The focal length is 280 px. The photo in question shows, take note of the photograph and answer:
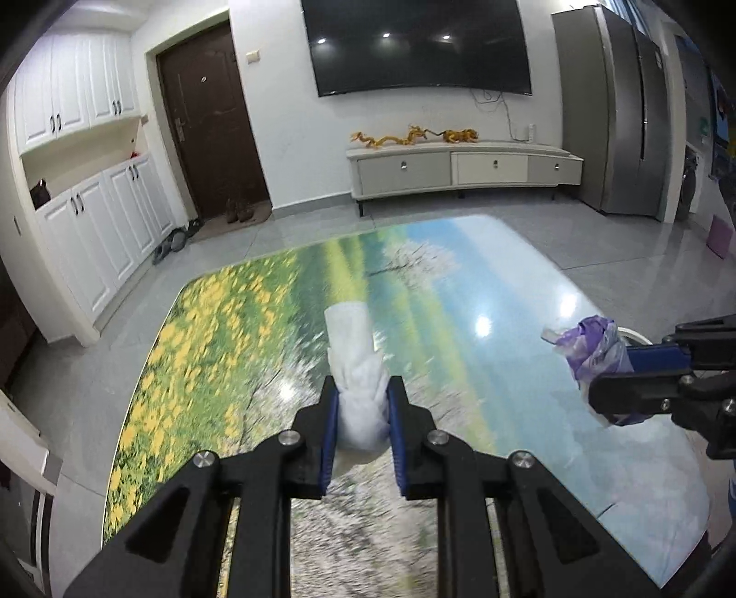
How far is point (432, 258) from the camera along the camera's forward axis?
1.201ft

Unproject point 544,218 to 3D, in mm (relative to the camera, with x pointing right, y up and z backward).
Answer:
(1144, 585, -1455)

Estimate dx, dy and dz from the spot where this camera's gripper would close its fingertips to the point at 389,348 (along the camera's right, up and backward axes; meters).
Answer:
(0.024, -0.001, -0.131)

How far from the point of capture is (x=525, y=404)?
7.52 inches

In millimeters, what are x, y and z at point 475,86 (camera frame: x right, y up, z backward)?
(746, 1500, -1334)

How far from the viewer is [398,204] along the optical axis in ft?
5.819

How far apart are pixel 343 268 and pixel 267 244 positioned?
1395 mm

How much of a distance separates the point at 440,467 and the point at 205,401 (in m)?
0.251

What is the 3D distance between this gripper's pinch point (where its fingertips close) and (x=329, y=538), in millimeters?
117

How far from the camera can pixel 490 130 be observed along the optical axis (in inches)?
62.31

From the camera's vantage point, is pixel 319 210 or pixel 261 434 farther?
pixel 319 210

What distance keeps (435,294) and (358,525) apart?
244mm

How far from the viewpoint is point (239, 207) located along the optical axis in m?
2.053

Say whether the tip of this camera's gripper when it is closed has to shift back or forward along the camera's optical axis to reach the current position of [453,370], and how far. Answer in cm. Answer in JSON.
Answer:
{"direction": "forward", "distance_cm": 10.0}

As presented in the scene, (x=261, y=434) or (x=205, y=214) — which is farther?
(x=205, y=214)

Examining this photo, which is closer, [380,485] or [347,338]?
[347,338]

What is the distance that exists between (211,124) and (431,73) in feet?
6.099

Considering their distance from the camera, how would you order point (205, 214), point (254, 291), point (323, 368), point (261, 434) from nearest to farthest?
1. point (261, 434)
2. point (323, 368)
3. point (254, 291)
4. point (205, 214)

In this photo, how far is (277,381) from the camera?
24.9 cm

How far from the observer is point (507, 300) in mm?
285

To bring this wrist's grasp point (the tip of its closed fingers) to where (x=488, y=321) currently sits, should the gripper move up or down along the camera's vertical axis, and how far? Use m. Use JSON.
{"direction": "up", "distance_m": 0.024}

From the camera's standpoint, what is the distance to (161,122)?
1585 millimetres

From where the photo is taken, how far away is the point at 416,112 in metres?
1.503

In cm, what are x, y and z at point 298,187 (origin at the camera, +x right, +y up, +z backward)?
(-45.9, 85.9, -180.1)

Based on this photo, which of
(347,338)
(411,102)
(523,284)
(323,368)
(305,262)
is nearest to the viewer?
(347,338)

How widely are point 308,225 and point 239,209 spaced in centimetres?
80.3

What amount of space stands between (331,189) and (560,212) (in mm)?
1628
